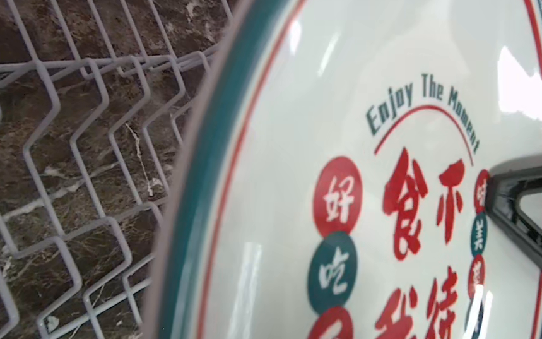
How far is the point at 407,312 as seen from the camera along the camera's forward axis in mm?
120

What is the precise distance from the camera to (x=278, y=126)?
0.220 ft

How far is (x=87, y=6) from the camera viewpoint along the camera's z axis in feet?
1.204

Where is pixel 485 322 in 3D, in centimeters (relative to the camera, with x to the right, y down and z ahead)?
(9.0, 6.0, 16.2)

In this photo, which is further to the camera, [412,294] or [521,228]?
[521,228]

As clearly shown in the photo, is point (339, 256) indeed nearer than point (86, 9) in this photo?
Yes

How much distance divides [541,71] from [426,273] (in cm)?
9.9

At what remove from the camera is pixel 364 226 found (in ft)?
0.332

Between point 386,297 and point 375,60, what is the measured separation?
5.9 centimetres

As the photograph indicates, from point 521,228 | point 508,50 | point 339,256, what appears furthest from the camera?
point 521,228

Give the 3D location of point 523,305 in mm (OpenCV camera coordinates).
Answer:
(116, 59, 175)

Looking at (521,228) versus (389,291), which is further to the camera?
(521,228)

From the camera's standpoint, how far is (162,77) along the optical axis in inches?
15.48

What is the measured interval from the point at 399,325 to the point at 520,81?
0.105 meters

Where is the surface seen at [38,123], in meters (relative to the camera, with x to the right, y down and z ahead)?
(-0.147, -0.028, 0.320)

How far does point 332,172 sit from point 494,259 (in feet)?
0.389

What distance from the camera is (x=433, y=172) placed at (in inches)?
4.98

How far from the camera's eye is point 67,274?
0.999 feet

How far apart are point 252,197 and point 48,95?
303 mm

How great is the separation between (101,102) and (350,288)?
0.292 m

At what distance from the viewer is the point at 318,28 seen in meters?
0.072

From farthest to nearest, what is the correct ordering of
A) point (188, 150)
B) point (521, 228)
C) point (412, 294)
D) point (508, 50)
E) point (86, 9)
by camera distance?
point (86, 9), point (521, 228), point (508, 50), point (412, 294), point (188, 150)

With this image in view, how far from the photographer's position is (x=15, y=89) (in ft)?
1.038
